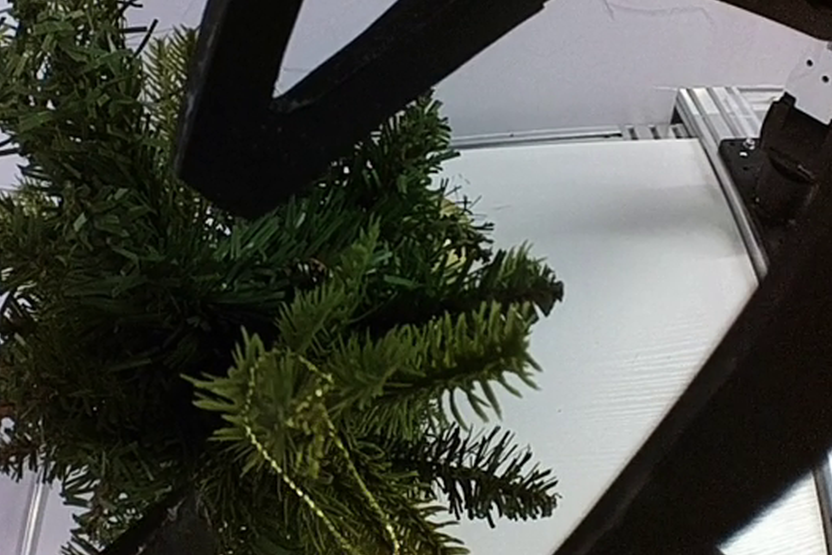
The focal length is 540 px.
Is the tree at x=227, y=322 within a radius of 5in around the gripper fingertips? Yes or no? Yes
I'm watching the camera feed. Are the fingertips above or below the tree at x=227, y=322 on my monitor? Below
